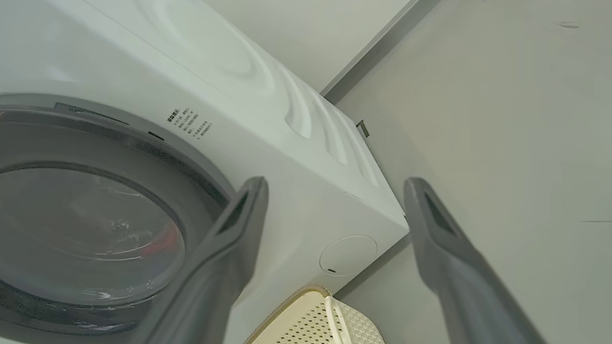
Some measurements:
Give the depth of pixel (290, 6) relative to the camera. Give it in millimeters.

roughly 872 mm

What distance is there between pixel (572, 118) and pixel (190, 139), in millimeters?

roughly 549 mm

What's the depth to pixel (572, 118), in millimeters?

roughly 503 mm

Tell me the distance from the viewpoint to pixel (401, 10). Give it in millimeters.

roughly 928 mm

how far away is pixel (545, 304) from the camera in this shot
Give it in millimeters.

roughly 420 mm

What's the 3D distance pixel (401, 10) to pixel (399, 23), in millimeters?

roughly 94 mm

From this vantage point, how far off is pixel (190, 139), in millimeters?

roughly 425 mm

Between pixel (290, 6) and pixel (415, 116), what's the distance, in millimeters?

roughly 425 mm

